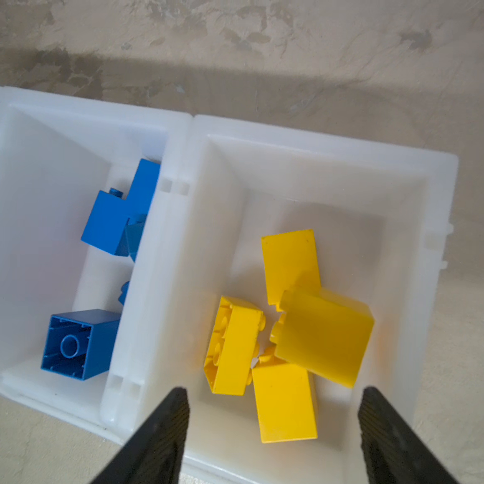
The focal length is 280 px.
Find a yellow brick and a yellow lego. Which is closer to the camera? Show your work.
Yellow brick: at (319, 347), depth ~ 14.2 cm
Yellow lego: at (233, 350), depth ~ 16.6 cm
Compare the depths: 14.2 < 16.6
Closer to the camera: yellow brick
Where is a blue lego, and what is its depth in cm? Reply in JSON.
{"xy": [82, 333], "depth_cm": 18.3}
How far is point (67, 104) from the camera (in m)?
0.153
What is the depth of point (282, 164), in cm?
14.5
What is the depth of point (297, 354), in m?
0.143
